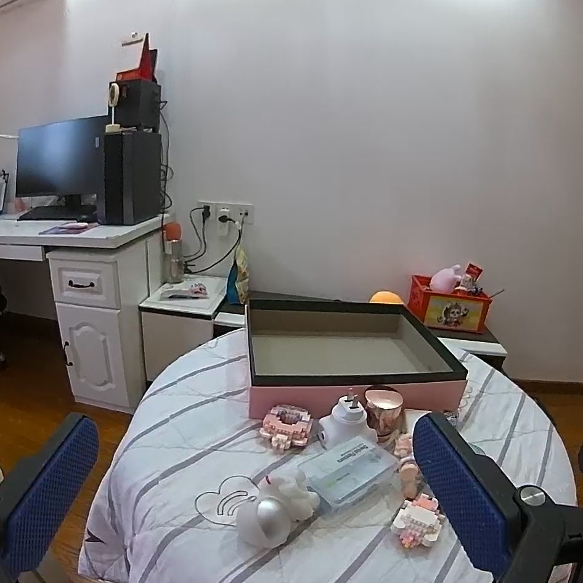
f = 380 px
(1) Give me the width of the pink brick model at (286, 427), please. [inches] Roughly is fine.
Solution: 2 inches
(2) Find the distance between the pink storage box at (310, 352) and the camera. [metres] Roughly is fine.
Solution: 0.59 metres
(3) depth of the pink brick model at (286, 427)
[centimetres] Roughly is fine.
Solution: 39 centimetres
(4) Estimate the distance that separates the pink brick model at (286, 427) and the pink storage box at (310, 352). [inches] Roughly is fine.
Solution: 8 inches
